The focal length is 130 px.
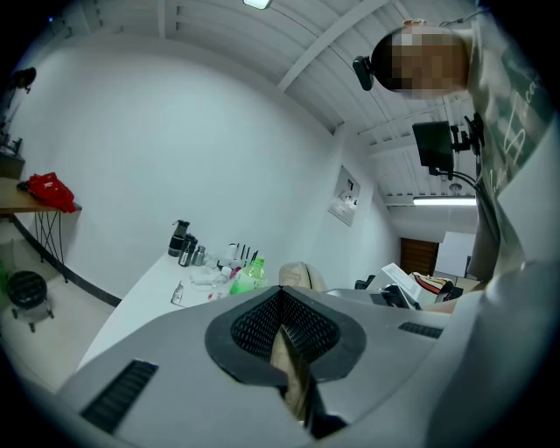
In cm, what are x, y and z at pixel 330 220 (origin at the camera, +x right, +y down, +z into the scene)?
(53.4, -3.2, 133.7)

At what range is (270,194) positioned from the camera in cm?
121.2

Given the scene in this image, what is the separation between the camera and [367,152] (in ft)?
5.468

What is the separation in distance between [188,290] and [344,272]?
1.656 metres

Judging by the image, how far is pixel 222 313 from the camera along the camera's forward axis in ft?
0.200

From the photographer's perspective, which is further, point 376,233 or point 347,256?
point 376,233

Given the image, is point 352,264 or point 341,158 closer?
point 341,158

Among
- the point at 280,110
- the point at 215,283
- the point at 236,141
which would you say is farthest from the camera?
the point at 280,110

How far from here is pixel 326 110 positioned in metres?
1.396

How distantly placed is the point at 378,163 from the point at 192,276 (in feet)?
9.374

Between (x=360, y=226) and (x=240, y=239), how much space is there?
4.951 ft

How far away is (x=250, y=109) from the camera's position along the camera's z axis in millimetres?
1044

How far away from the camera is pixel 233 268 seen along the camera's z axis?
3.076ft

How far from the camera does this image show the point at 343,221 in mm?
1437

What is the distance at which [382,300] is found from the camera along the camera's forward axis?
0.331 feet

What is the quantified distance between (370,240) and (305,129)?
2313 millimetres

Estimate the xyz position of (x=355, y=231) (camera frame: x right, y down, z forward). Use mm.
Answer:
(986, 108, 1574)

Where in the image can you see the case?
(299,276)
